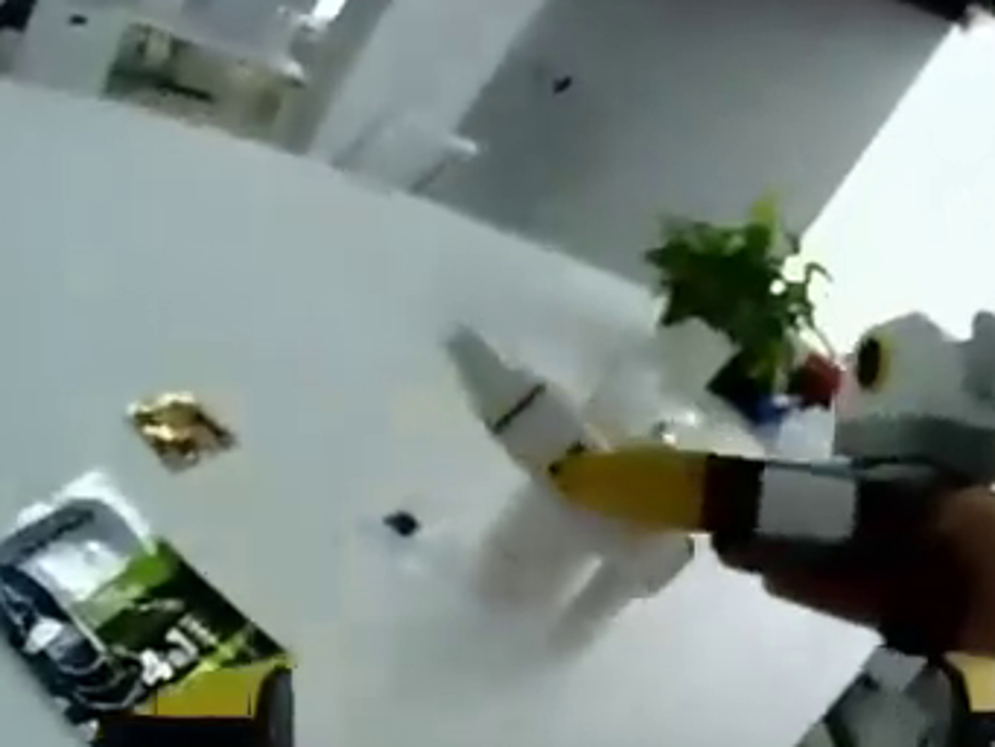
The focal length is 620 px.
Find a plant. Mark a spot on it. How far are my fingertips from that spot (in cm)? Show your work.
Where the fingertips would meet: pixel (579, 644), depth ≈ 12.4 cm
Plant: pixel (722, 272), depth ≈ 110.5 cm
Ahead = object depth - fingertip depth = 110.5 - 12.4 = 98.1 cm
Right of the fingertips ≈ 24.2 cm
Down from the fingertips ≈ -29.6 cm
Distance = √(ahead² + right² + down²) = √(98.1² + 24.2² + (-29.6)²) = 105.3 cm
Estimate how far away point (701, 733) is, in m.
0.399
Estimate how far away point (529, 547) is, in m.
0.397
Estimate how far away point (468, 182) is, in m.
3.489
